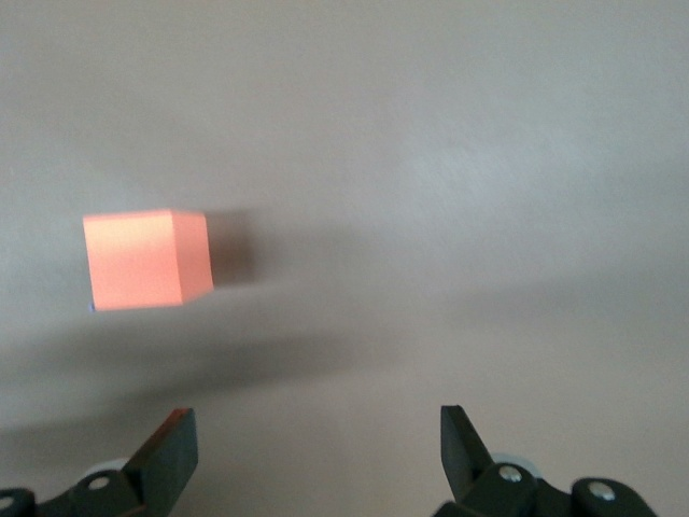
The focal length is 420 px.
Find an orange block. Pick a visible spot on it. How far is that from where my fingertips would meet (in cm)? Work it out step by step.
Where the fingertips would meet: at (319, 412), depth ≈ 16.4 cm
Orange block: at (149, 257), depth ≈ 26.9 cm
Ahead = object depth - fingertip depth = 26.9 - 16.4 = 10.5 cm
Right of the fingertips ≈ -11.8 cm
Down from the fingertips ≈ -6.1 cm
Distance = √(ahead² + right² + down²) = √(10.5² + (-11.8)² + (-6.1)²) = 16.9 cm
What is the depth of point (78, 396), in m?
0.345
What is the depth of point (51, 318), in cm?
33.9
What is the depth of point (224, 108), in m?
0.320
